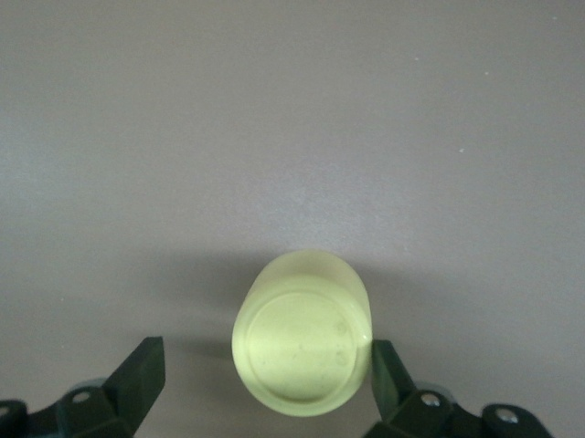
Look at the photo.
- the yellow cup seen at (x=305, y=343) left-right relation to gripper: Right
